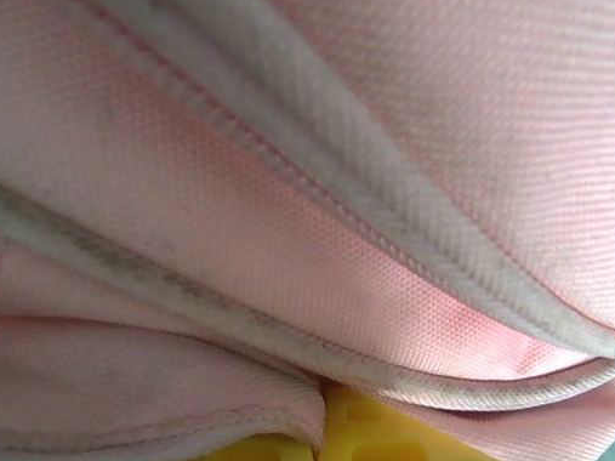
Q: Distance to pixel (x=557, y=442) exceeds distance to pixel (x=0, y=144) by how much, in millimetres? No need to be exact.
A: Just about 51 mm.
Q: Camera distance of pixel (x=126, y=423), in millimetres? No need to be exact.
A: 63 mm from the camera.
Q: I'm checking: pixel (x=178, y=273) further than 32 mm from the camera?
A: Yes
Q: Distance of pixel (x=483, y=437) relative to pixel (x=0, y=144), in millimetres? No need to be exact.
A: Estimated: 97 mm.
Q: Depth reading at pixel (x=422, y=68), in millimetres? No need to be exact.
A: 50 mm or so.
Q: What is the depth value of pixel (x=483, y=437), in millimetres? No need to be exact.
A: About 95 mm from the camera.
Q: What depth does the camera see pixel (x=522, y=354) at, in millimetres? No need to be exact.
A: Close to 84 mm.
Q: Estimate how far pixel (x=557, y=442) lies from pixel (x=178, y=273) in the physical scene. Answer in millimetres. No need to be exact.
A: Somewhere around 90 mm.
